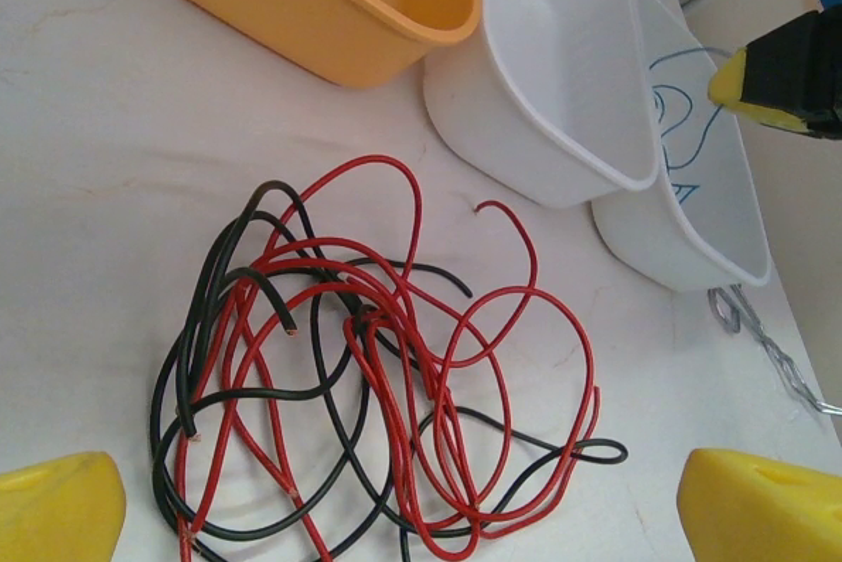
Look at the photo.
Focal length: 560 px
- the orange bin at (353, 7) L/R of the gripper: left
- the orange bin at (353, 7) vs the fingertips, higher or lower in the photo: higher
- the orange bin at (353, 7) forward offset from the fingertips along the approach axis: 18 cm
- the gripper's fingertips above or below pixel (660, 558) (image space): above
